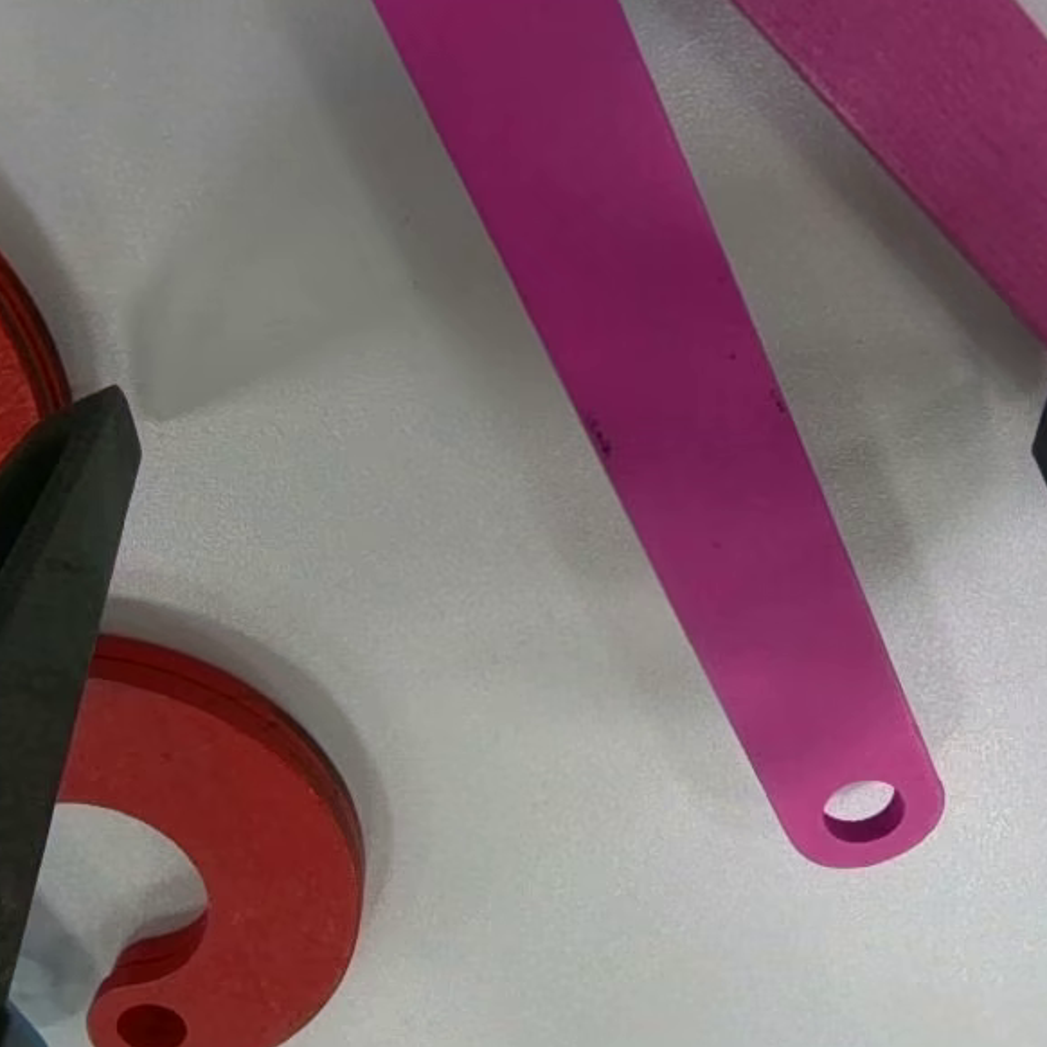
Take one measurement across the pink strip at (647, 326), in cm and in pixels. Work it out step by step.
Physical size ≈ 1.9 cm
Edges: (557, 371), (735, 283)
Size in the image = √((735 - 557)² + (371 - 283)²) = 199 px
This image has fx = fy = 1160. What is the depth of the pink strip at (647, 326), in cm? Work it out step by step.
Depth = focal length × physical size / size in the image = 1160 × 1.9 / 199 = 11.1 cm
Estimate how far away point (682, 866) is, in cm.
15.8
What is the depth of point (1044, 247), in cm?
11.7
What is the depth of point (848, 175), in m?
0.12
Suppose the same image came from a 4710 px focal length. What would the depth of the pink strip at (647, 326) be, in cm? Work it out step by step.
Depth = focal length × physical size / size in the image = 4710 × 1.9 / 199 = 45.0 cm
